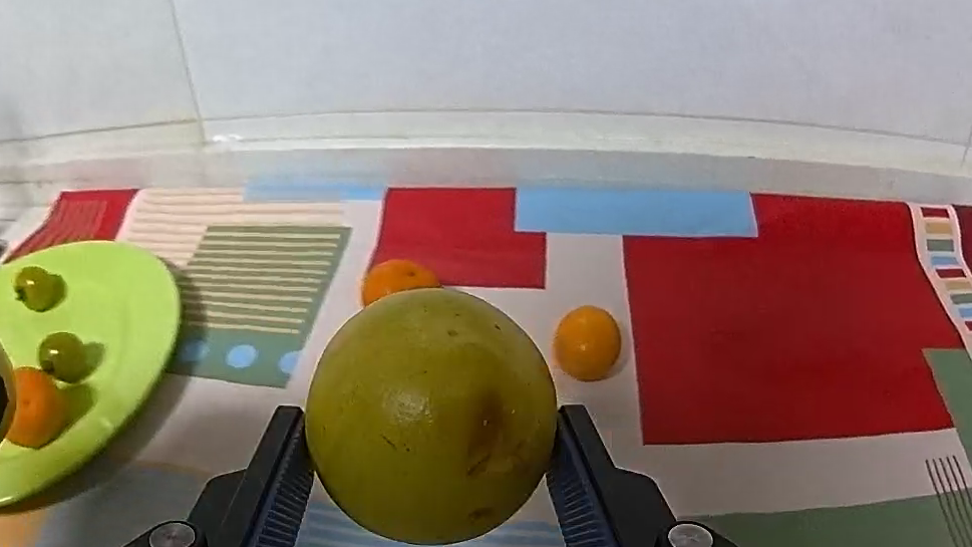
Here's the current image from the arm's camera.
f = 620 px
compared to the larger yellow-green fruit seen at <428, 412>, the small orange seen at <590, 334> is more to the right in this shot.
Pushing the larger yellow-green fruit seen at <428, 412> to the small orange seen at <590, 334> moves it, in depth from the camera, farther
